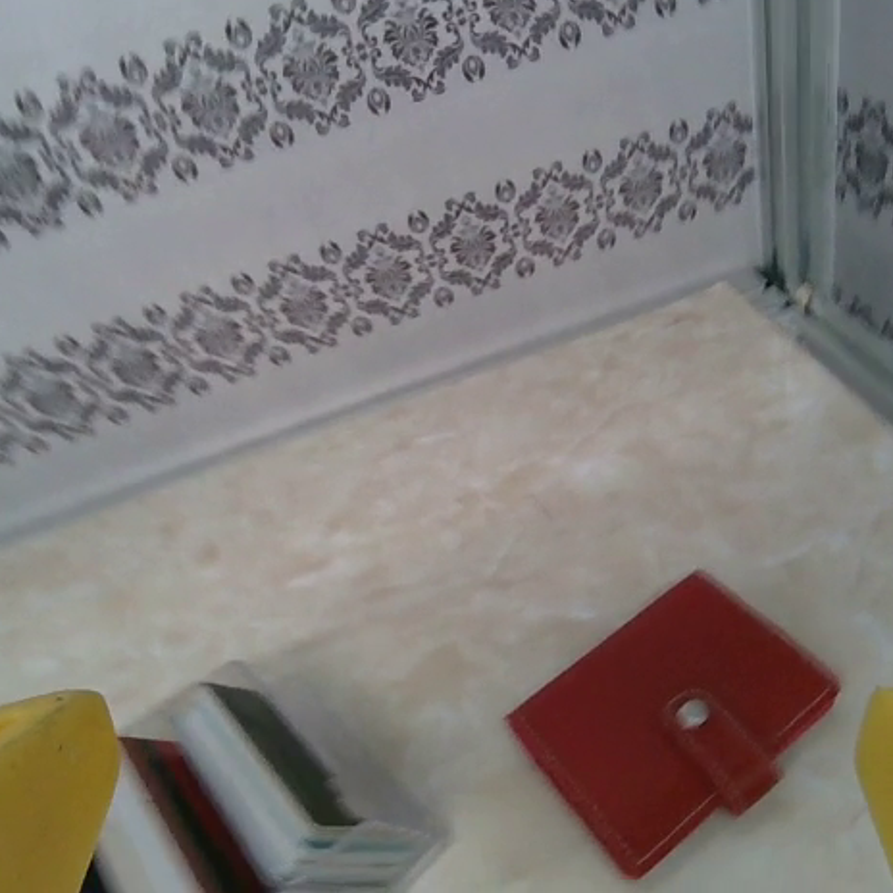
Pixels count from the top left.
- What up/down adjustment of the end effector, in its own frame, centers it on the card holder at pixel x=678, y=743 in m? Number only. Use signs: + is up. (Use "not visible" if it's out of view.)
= -0.14
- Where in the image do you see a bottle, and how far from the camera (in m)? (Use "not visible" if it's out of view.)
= not visible
